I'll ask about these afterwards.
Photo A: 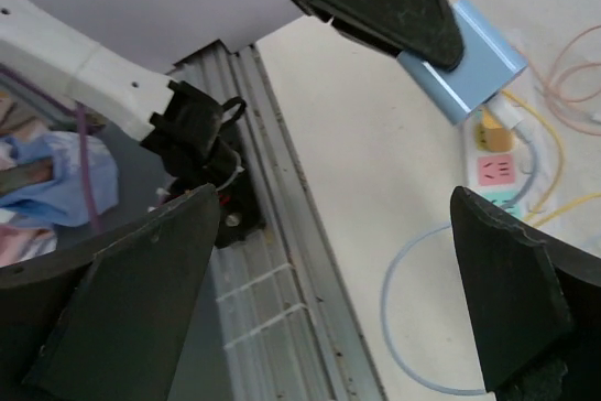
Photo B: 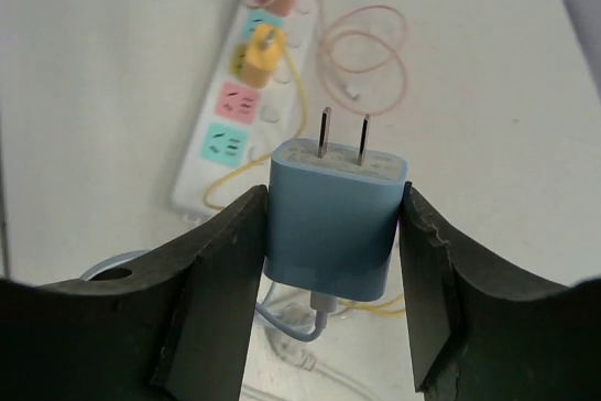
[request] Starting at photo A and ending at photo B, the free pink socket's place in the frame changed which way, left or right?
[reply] left
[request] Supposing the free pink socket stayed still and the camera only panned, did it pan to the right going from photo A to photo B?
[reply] yes
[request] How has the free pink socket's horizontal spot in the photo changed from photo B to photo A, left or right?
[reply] right
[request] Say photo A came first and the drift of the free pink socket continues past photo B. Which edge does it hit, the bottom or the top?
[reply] the top
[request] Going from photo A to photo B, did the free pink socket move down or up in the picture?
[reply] up
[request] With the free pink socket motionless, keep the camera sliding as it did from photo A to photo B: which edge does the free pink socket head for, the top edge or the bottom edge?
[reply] the top edge
